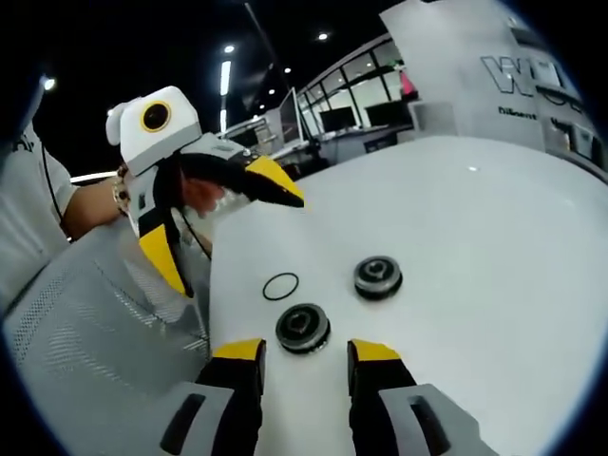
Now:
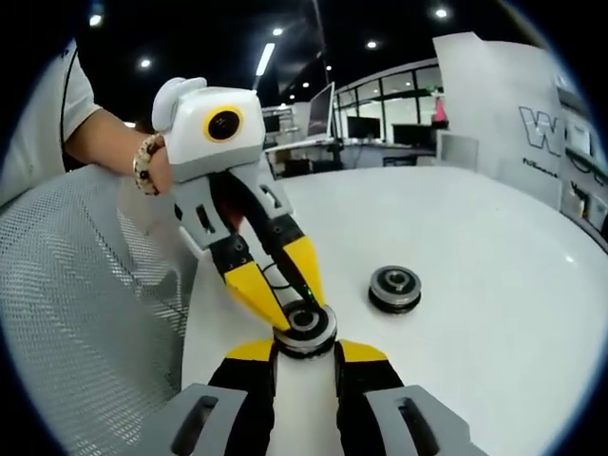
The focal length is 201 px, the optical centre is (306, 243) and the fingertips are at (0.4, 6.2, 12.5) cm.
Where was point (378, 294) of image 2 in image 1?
[361, 286]
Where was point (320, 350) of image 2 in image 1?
[317, 345]
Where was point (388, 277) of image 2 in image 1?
[367, 269]
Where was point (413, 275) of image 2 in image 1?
[391, 261]
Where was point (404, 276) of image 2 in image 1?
[382, 265]
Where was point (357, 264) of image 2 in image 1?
[343, 257]
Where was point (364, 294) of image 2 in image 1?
[350, 286]
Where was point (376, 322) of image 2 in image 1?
[364, 310]
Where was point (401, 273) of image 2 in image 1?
[379, 262]
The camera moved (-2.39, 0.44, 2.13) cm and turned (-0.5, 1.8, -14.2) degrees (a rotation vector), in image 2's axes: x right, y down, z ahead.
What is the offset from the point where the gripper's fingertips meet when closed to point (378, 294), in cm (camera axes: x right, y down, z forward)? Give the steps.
Same point in image 1: (361, 286)
Lens distortion: too large to triangulate
Estimated depth ≈ 13.8 cm
Right of the camera ≈ 5.3 cm
Down from the camera ≈ 3.8 cm
Offset = (right, down, depth) - fingertips = (5.3, 3.8, 13.8) - (0.4, 6.2, 12.5) = (4.9, -2.4, 1.3) cm
Between the fingers? no
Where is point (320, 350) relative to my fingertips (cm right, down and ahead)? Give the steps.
Same point in image 1: (317, 345)
Lens distortion: too large to triangulate
Estimated depth ≈ 11.1 cm
Right of the camera ≈ 0.9 cm
Down from the camera ≈ 6.6 cm
Offset = (right, down, depth) - fingertips = (0.9, 6.6, 11.1) - (0.4, 6.2, 12.5) = (0.5, 0.4, -1.4) cm
Between the fingers? yes
